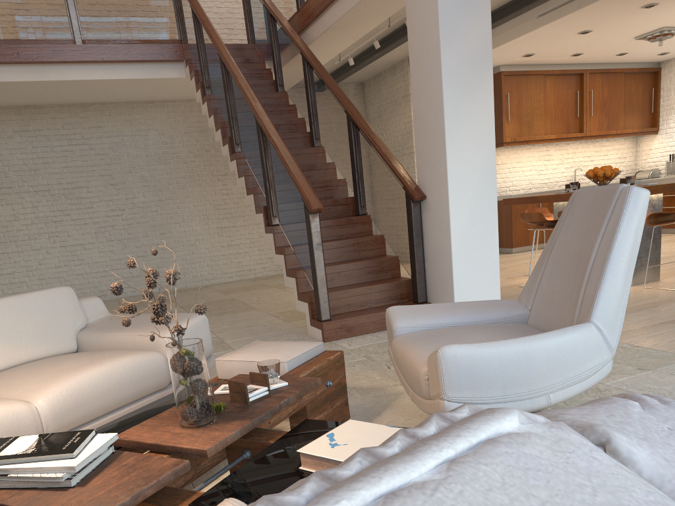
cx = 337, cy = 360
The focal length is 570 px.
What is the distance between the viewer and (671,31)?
7.53 metres

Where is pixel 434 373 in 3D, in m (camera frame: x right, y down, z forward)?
(0.34, 0.05, 2.04)

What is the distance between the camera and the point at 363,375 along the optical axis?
3579mm

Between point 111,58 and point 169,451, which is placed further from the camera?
point 111,58

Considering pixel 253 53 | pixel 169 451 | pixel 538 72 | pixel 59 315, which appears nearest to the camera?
pixel 169 451

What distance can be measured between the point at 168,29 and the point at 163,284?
3.65 metres

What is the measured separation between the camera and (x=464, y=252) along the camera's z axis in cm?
450

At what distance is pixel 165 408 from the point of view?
7.65 ft

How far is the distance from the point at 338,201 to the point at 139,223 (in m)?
4.53

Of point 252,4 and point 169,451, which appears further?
point 252,4

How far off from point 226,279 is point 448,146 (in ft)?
19.8

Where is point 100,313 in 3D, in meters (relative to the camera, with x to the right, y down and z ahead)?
(-1.49, -0.29, 3.61)

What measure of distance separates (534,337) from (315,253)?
2.69 metres

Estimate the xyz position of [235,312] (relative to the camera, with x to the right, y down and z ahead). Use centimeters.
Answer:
(-115, -54, 649)

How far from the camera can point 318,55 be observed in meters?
7.12

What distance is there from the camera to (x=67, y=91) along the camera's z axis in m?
7.55

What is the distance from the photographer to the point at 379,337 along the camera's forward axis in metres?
4.54

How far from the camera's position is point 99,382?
266 centimetres

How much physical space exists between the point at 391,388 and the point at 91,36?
21.2 feet

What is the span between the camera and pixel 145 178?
349 inches

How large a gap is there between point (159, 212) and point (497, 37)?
17.9 feet

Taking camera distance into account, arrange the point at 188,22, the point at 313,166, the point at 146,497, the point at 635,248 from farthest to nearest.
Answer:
1. the point at 188,22
2. the point at 313,166
3. the point at 635,248
4. the point at 146,497

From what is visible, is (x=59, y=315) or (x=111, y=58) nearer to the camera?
(x=59, y=315)
